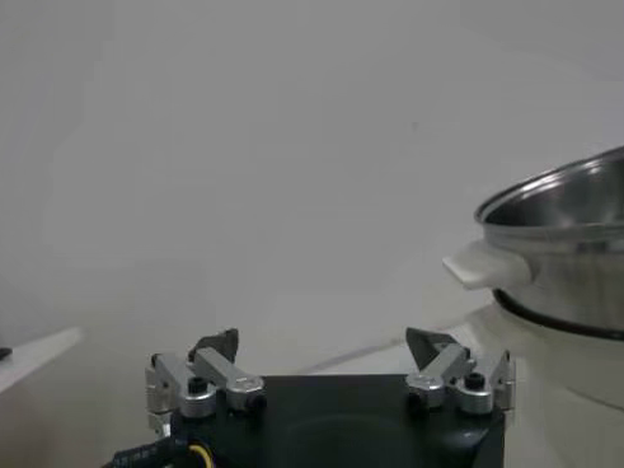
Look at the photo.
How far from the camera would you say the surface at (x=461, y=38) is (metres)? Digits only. 0.620
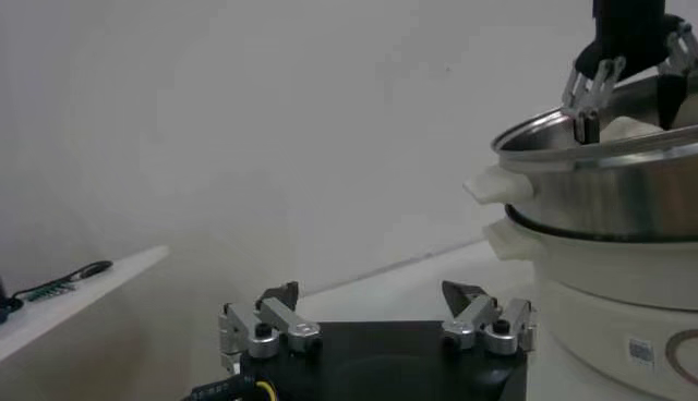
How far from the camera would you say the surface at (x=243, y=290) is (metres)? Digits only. 0.744
